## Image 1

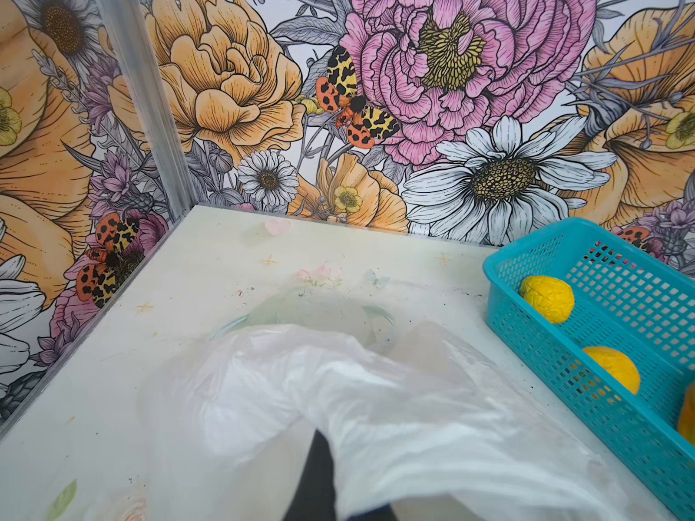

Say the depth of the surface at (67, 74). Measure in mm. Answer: 367
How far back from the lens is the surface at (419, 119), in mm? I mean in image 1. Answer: 487
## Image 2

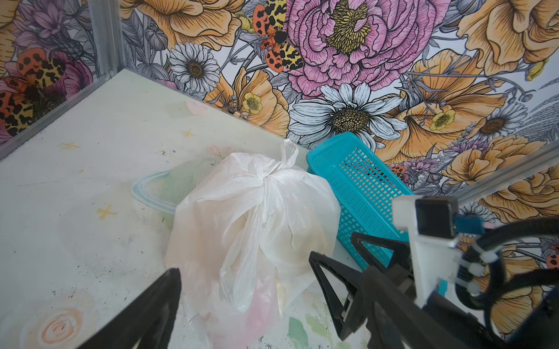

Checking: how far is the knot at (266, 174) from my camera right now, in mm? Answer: 311
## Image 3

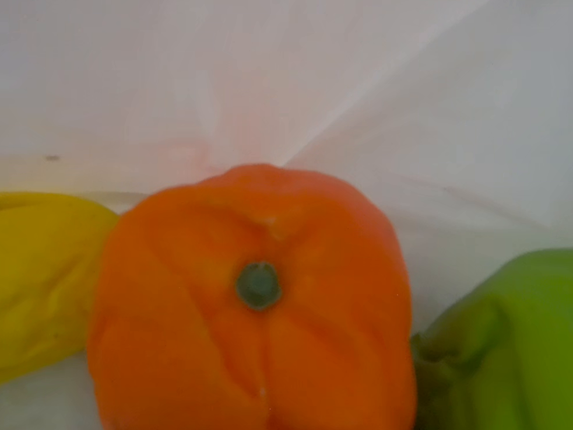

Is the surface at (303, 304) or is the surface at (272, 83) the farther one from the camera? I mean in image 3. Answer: surface at (272, 83)
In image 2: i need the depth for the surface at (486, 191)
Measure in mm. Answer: 691
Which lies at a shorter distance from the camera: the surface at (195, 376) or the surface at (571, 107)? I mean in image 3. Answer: surface at (195, 376)
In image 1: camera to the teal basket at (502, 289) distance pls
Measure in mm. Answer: 392
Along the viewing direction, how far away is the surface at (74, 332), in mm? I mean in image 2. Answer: 223
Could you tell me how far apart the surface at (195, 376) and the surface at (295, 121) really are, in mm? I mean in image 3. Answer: 121
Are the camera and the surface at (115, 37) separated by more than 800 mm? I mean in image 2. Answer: No
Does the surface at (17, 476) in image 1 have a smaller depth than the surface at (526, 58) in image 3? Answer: No
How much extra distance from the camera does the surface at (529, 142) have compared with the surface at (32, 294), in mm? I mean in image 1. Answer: 116
